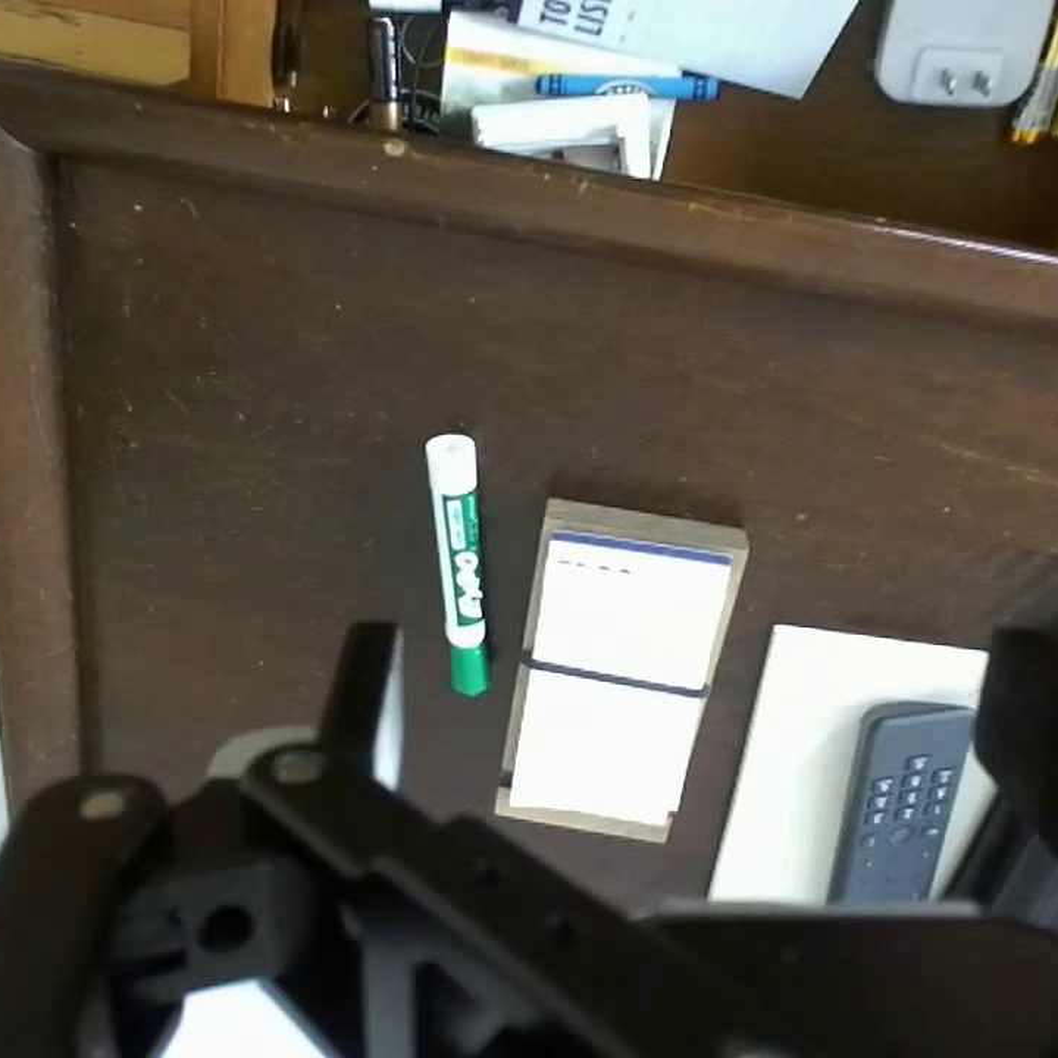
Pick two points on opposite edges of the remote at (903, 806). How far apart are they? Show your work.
Physical span ≈ 4.5 cm
Endpoints: (851, 795), (950, 816)
Apparent span = √((950 − 851)² + (816 − 795)²) = 101 px
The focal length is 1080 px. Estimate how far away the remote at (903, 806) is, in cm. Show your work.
Depth = focal length × physical span ÷ apparent span = 1080 × 4.5 ÷ 101 = 48.1 cm
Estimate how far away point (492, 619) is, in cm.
46.6
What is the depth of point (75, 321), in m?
0.42
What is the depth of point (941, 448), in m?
0.40
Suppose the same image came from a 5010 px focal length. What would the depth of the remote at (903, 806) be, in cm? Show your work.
Depth = focal length × physical span ÷ apparent span = 5010 × 4.5 ÷ 101 = 223.2 cm
